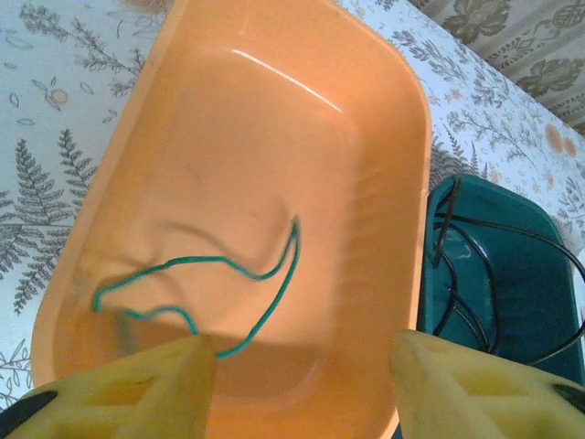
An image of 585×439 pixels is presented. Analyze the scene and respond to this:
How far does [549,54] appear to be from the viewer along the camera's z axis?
0.41 metres

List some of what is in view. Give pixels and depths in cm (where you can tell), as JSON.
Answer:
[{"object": "orange bin", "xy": [417, 120], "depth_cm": 22.6}, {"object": "thin green cable", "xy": [222, 261]}]

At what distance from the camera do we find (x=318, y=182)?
25.2 centimetres

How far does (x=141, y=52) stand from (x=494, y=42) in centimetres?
39.2

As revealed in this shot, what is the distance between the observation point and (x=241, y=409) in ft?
0.64

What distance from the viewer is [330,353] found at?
0.22m

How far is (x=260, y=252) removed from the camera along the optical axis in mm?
220

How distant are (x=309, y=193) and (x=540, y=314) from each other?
213mm

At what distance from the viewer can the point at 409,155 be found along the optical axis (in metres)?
0.23

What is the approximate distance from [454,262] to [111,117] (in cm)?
28.0

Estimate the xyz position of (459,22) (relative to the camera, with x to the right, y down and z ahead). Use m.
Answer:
(0.182, -0.220, 0.392)

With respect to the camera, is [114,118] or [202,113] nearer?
[114,118]

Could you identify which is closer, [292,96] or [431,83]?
[292,96]

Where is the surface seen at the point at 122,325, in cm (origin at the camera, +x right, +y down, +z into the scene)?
(-8.6, 5.2, 17.5)

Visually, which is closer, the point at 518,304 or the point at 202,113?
the point at 202,113

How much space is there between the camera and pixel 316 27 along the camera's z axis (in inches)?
8.08

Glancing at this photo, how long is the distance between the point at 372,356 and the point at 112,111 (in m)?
0.20

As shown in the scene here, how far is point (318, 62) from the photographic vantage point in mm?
226
